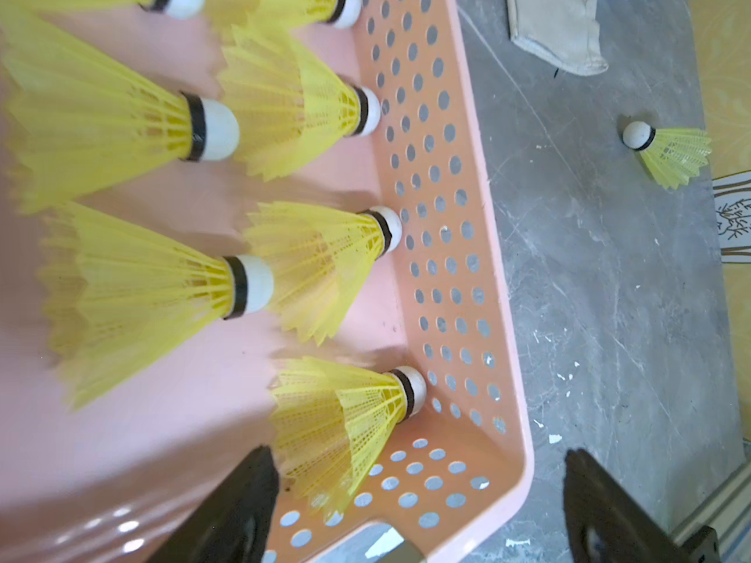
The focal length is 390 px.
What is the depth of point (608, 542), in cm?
7.1
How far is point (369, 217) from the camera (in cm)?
20.6
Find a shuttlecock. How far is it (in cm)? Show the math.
Pixel: (337, 414)
Endpoints: (278, 375), (381, 451)
Apparent span = √((381 − 278)² + (451 − 375)²) = 128 px
Physical span ≈ 6.3 cm
Distance = focal length × physical span / apparent span = 390 × 6.3 / 128 = 19.2 cm
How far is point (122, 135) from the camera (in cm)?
14.0
